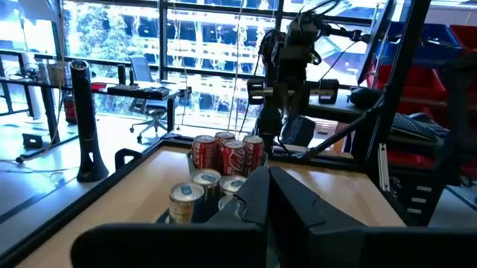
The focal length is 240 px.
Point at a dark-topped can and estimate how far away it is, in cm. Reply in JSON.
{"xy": [204, 144], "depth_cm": 60.9}
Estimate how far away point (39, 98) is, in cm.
352.2
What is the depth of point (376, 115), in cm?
79.3
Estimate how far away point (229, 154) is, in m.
0.595
